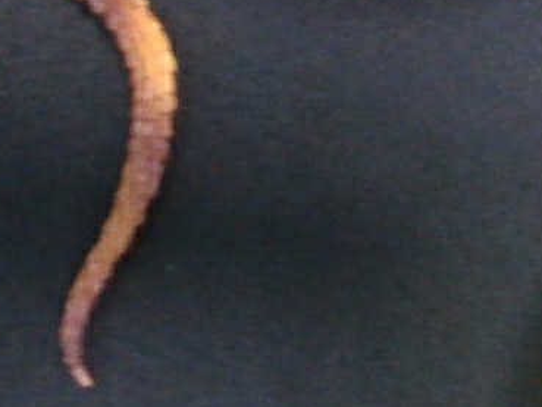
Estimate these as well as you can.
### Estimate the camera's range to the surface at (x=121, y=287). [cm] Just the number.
19.0

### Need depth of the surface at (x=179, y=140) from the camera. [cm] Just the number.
19.0

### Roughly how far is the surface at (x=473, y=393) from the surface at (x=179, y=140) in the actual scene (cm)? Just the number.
8.2

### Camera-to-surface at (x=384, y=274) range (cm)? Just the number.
18.9

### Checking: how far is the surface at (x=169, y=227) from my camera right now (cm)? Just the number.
19.0

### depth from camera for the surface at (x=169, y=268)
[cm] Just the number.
19.0

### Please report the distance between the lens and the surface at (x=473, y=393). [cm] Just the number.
18.9

